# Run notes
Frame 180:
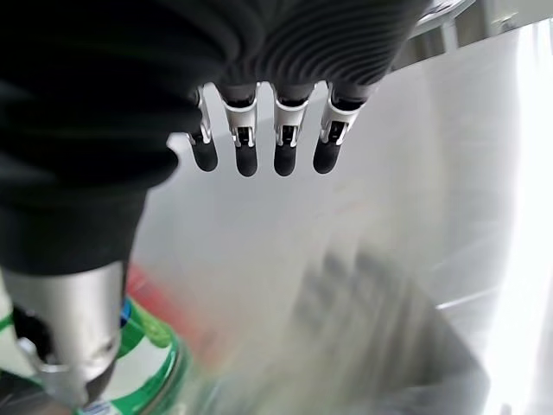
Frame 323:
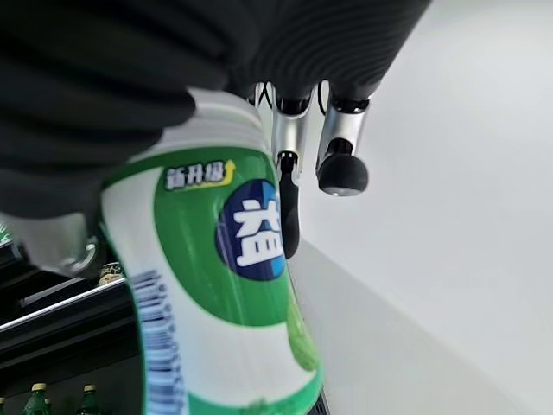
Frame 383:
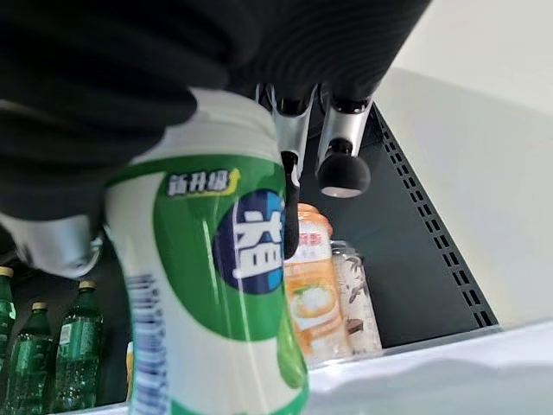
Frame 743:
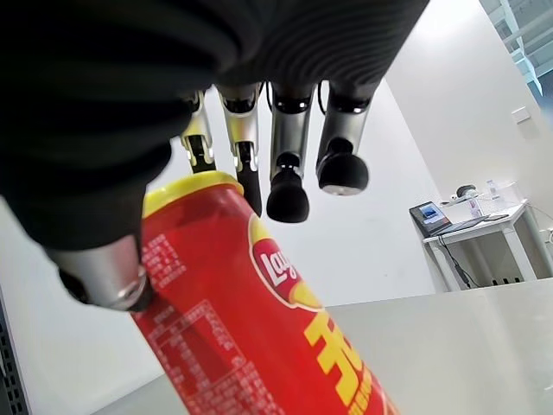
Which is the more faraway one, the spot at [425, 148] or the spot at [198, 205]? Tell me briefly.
Looks like the spot at [425, 148].
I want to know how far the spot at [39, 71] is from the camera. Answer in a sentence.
I'd estimate 0.04 meters.
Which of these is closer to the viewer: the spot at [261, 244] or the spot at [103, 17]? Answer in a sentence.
The spot at [103, 17] is closer.
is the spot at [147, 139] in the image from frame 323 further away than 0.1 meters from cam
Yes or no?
No.
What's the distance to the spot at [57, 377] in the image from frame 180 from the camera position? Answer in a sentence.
I'd estimate 0.07 meters.
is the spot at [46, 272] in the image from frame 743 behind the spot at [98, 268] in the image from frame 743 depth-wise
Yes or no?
Yes.
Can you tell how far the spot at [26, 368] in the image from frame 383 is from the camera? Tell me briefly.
About 0.42 meters.
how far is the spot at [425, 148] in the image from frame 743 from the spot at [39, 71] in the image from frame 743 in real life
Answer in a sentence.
It comes to 2.22 meters.
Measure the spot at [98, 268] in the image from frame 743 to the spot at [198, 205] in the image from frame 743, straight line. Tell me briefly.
Just about 0.05 meters.
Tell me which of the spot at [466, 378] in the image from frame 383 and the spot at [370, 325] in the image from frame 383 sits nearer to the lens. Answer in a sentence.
It looks like the spot at [466, 378] in the image from frame 383 is nearer.
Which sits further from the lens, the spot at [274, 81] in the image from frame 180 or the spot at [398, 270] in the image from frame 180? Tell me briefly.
Probably the spot at [398, 270] in the image from frame 180.
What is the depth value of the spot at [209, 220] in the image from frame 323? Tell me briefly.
Maybe 0.07 meters.
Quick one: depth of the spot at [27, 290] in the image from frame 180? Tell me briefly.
Looks like 0.06 meters.
